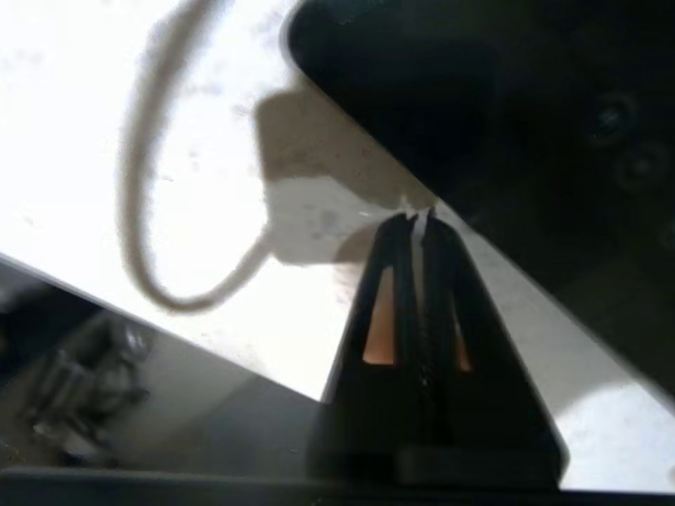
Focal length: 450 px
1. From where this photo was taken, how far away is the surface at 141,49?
10.2cm.
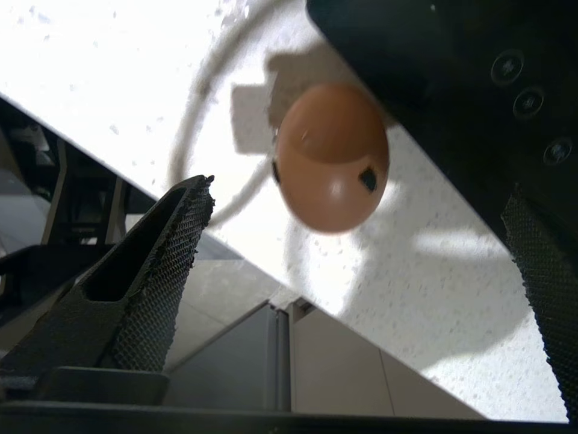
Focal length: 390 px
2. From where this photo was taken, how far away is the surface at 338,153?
12.7cm.
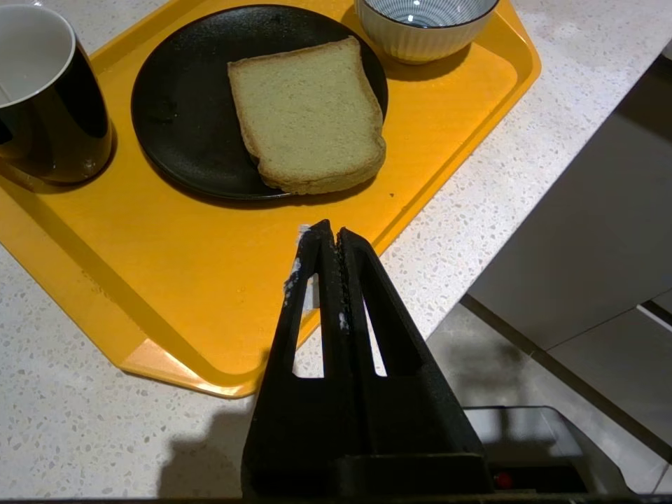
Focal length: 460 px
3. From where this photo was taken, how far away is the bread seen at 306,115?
34.7cm.
